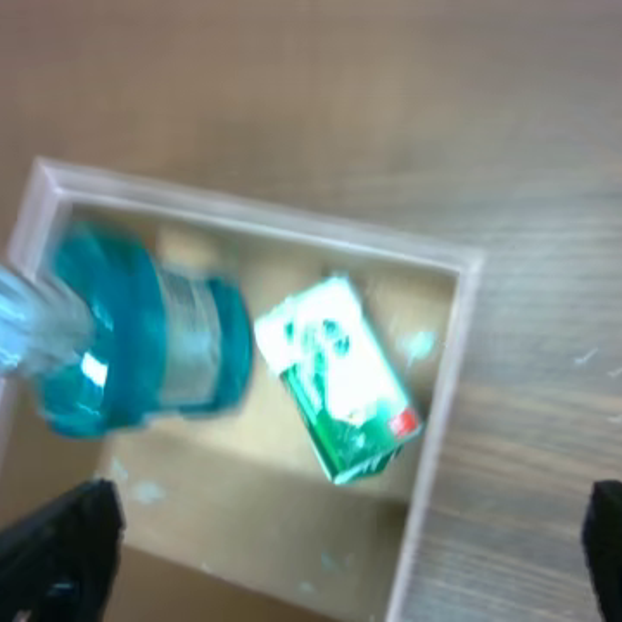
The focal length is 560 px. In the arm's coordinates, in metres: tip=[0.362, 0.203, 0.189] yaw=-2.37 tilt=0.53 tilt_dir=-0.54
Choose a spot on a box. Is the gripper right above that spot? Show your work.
Box: pixel (258, 543)
Spot straight below the gripper: (402, 411)
Offset right in the picture ≈ -0.081 m
Offset up in the picture ≈ -0.076 m
Picture right, in the arm's axes = (cos(yaw), sin(yaw)) = (cos(-2.37), sin(-2.37)) = (-0.717, -0.697)
Picture up, in the arm's axes = (-sin(yaw), cos(yaw)) = (0.697, -0.717)
Move = offset right × picture right + offset up × picture up = -0.081 × (-0.717, -0.697) + (-0.076) × (0.697, -0.717) = (0.005, 0.111) m
Goal = tip + move = (0.362, 0.203) + (0.005, 0.111) = (0.367, 0.314) m
Distance to move = √(0.005² + 0.111²) = 0.111 m
Lined up (within 0.02 m)? 0.111 ≥ 0.02, so no
